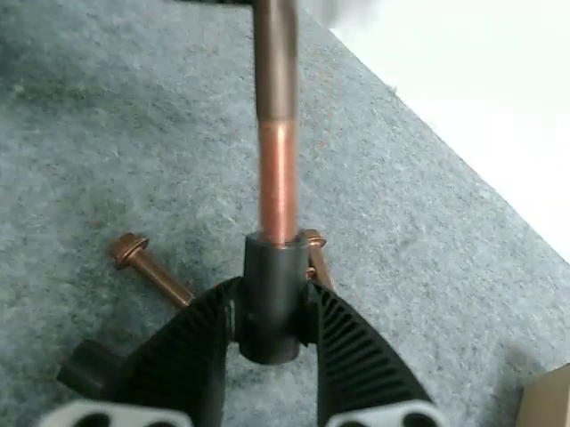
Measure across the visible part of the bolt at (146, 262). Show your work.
Real span ≈ 4.0 cm
Endpoints: (114, 242), (185, 287)
Span in the image = √((185 - 114)² + (287 - 242)²) = 84 px
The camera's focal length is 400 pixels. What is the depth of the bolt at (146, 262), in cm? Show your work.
Depth = focal length · real span / span in the image = 400 · 4.0 / 84 = 19.0 cm
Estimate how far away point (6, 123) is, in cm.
21.2
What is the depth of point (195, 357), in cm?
9.0
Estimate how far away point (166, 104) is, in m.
0.28
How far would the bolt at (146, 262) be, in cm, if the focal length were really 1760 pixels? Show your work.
Depth = focal length · real span / span in the image = 1760 · 4.0 / 84 = 83.8 cm
